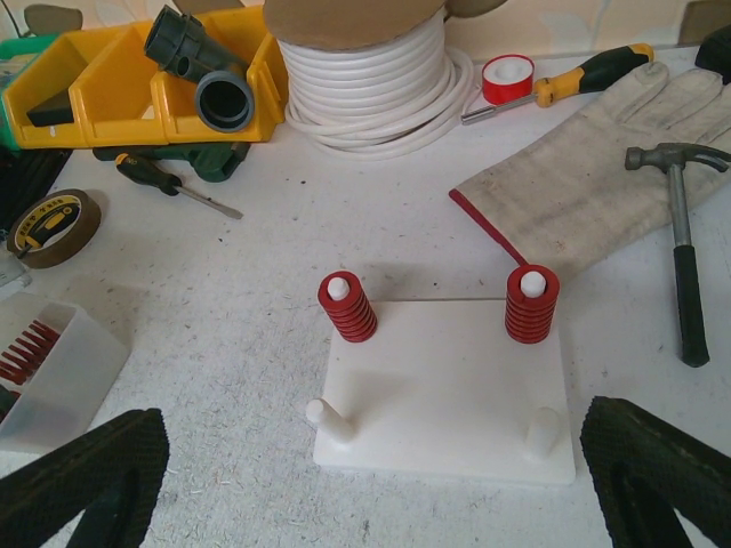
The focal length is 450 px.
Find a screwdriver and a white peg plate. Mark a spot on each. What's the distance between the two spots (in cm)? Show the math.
Screwdriver: at (560, 79), depth ~ 41.3 cm
White peg plate: at (451, 388), depth ~ 29.4 cm
Offset across the image ~ 28.7 cm
Depth offset = 41.3 - 29.4 = 11.9 cm
Total distance = sqrt(offset across the image**2 + depth offset**2) = sqrt(28.7**2 + 11.9**2) = 31.1 cm
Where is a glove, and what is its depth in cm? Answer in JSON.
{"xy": [584, 182], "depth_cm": 35.0}
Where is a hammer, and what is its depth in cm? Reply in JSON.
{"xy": [683, 252], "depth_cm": 29.4}
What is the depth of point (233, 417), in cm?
33.0
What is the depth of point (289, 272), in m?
0.392
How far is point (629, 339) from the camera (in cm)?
29.5
